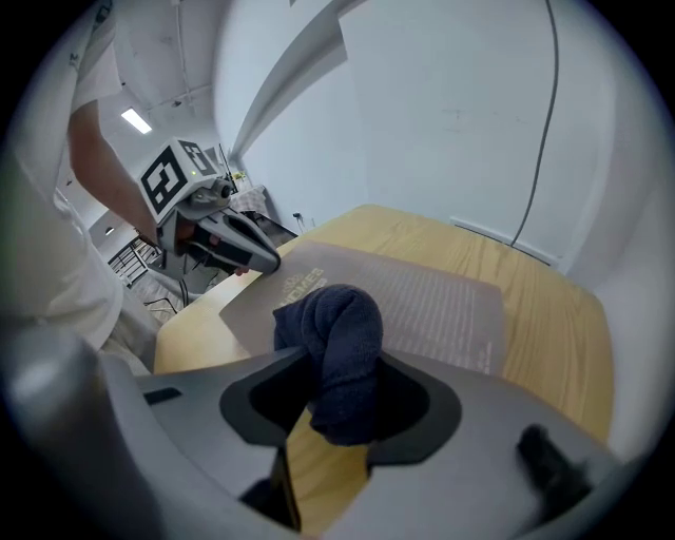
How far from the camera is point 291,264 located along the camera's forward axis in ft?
0.698

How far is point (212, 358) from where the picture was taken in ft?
0.523

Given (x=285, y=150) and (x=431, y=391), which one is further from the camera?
(x=285, y=150)

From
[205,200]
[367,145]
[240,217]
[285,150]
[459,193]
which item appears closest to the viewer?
[205,200]

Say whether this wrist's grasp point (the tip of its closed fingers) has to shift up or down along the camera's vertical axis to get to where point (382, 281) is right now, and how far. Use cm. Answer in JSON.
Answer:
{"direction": "up", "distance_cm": 4.0}

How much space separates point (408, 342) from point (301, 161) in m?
1.298

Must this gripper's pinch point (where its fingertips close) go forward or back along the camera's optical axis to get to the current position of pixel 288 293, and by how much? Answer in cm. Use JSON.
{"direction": "forward", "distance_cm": 6.8}

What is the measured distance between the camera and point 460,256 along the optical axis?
22.3 cm

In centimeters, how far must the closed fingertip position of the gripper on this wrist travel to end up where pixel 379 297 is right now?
7.1

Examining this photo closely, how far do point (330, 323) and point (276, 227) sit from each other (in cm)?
273.7

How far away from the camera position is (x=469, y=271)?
197mm

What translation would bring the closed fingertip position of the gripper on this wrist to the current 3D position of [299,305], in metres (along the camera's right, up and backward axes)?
(-0.022, 0.027, -0.004)

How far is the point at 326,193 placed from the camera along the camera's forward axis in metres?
0.994

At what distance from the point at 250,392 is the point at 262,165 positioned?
2353 millimetres

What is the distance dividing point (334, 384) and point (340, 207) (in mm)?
987

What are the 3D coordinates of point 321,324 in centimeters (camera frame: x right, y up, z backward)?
(-1.2, -3.6, -9.9)

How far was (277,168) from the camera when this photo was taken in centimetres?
139.6

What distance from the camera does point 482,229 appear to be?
34.3 centimetres

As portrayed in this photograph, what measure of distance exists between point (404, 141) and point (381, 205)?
0.253 m

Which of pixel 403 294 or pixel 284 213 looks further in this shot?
pixel 284 213

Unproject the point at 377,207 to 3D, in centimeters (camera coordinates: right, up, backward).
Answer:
(10.6, 17.2, -42.0)

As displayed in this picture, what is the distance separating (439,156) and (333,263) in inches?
17.08

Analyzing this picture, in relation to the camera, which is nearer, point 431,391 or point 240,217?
point 431,391

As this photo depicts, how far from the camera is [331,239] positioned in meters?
0.321

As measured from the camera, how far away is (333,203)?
985mm

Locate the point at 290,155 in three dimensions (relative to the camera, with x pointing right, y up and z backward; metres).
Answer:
(-0.394, 0.923, -1.102)

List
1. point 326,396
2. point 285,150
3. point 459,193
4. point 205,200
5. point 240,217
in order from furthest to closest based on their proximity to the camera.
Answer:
point 285,150 > point 459,193 > point 240,217 > point 205,200 > point 326,396
